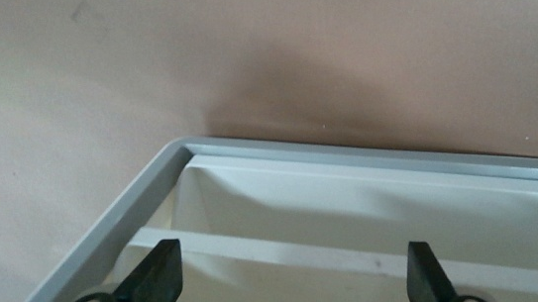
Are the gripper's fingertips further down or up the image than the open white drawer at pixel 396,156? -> down
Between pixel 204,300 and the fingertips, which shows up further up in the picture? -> the fingertips
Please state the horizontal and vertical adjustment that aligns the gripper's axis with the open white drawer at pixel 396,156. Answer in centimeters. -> 5.9 centimeters right, then 3.0 centimeters up
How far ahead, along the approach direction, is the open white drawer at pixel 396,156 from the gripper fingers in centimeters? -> roughly 8.1 centimeters
